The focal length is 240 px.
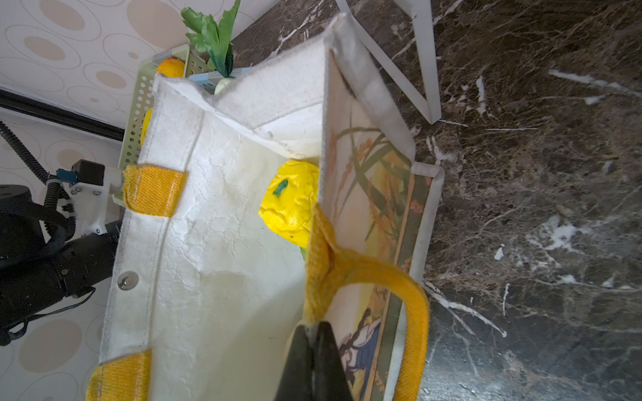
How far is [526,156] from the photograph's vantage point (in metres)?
0.236

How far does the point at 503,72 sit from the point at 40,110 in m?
0.971

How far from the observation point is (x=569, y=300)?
0.693 ft

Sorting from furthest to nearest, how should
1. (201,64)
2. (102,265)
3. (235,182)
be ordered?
(201,64), (102,265), (235,182)

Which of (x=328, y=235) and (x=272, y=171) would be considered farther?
(x=272, y=171)

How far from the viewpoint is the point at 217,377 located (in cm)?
22.1

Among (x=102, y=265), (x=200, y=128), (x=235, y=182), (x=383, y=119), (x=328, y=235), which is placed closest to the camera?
(x=328, y=235)

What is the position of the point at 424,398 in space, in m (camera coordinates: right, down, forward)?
(0.105, 0.190, 0.254)

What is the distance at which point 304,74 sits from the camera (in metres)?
0.106

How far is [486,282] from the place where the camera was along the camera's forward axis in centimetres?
24.0

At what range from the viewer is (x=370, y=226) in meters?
0.166

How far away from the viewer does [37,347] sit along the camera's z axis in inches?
21.05

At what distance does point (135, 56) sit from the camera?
1.731 feet

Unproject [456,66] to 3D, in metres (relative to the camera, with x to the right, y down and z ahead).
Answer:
(0.151, -0.141, 0.276)

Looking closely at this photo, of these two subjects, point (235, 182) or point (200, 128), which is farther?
point (235, 182)

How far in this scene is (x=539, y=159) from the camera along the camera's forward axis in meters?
0.231

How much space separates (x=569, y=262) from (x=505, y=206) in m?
0.060

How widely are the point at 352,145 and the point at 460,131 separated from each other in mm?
203

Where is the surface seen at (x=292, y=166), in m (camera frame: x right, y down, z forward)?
(-0.023, -0.025, 0.188)

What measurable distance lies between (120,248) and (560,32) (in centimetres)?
42.7

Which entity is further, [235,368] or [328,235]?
[235,368]

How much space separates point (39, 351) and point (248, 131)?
0.797 metres

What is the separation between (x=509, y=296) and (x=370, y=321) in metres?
0.141
